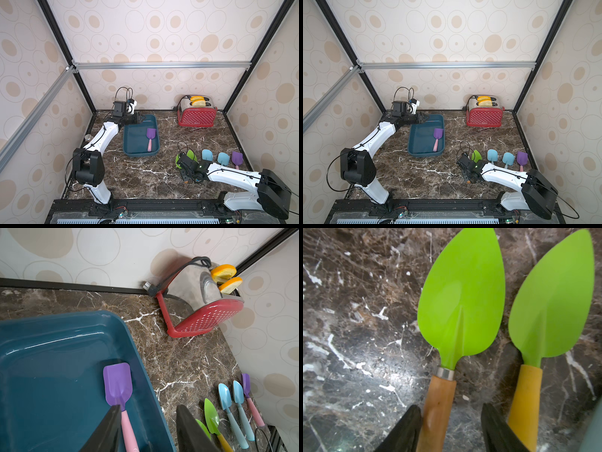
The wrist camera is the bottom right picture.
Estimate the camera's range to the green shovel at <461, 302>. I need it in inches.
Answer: Approx. 4.1 in
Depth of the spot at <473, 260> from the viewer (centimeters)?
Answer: Approx. 9.9 cm
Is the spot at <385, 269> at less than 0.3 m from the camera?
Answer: Yes
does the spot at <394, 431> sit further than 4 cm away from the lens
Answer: Yes
